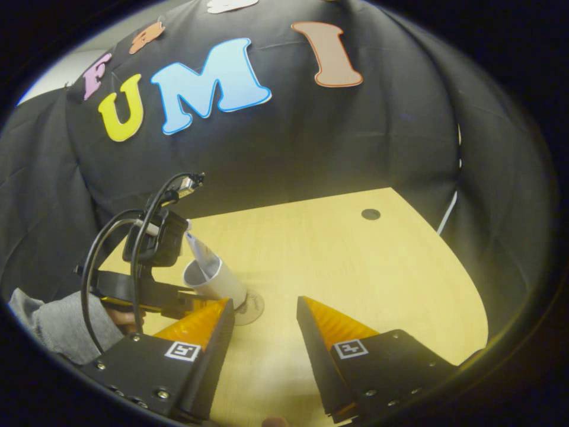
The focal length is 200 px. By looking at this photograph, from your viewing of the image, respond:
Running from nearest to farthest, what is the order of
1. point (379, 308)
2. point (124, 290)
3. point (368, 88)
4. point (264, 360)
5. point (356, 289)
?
point (124, 290) < point (264, 360) < point (379, 308) < point (356, 289) < point (368, 88)

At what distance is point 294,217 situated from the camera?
22.29 inches

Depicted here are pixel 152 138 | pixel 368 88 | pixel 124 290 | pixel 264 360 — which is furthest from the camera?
pixel 152 138

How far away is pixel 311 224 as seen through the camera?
52.0cm

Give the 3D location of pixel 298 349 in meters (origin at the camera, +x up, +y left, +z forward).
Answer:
(-0.244, -0.029, 0.229)

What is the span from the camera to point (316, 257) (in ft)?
1.348

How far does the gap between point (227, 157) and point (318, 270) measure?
1.443ft

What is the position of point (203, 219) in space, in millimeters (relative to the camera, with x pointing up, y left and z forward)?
(-25, 303, 665)

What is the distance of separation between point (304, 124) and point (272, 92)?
0.441ft

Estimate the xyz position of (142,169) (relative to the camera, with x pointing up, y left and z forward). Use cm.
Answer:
(20.2, 54.7, 57.4)

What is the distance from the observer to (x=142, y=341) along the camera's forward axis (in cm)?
5.2

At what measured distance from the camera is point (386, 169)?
0.547 m

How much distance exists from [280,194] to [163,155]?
0.441m

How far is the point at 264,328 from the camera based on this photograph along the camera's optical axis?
0.901 feet

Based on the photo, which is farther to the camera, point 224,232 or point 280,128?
point 224,232

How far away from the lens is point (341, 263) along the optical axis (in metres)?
0.381

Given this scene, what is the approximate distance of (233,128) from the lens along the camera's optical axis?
0.484 metres

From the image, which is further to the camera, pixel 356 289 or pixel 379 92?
pixel 379 92

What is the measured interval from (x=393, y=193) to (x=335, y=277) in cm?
40.7

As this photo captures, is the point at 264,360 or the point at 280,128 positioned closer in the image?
the point at 264,360

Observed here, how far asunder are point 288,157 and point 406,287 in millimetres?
483

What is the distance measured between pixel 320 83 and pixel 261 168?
0.346 metres

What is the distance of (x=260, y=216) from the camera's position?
1.989ft
